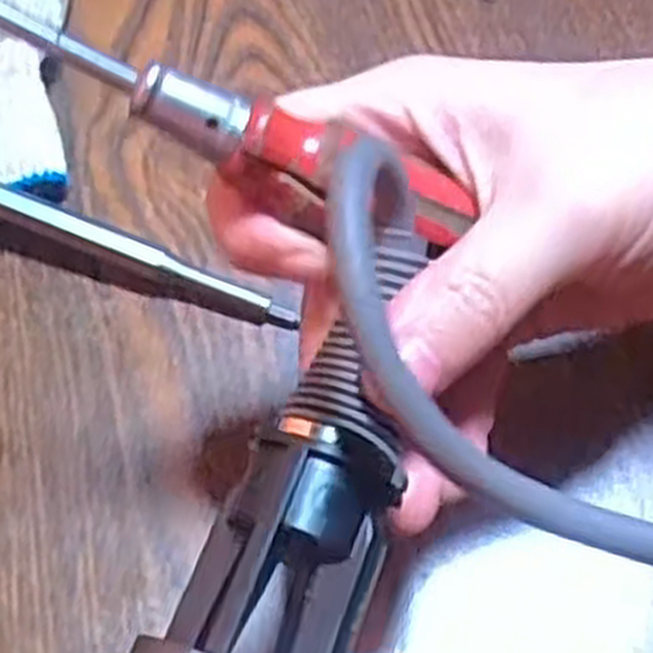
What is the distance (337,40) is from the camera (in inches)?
13.91

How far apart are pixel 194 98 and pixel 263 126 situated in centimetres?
1.4

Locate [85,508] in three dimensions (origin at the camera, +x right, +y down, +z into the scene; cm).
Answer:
(-6.3, 4.7, 27.3)

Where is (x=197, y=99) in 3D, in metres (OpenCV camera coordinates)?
(-0.025, -0.043, 0.197)

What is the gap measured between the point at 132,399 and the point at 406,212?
12.1 centimetres

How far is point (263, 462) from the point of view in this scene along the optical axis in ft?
0.600

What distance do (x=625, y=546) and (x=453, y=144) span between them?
8.3cm

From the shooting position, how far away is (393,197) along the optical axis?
0.642ft

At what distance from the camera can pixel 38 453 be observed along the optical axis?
27.9cm

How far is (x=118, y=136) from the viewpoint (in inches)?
13.09

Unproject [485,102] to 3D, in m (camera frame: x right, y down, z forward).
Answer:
(0.032, -0.045, 0.212)

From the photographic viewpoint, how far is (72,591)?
26.1cm

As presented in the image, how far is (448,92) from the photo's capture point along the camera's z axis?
0.213m

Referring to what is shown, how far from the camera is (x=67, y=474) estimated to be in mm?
277

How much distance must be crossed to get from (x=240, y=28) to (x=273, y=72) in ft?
0.075

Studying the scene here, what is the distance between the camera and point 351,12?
14.18 inches

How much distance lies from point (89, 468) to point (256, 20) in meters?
0.170
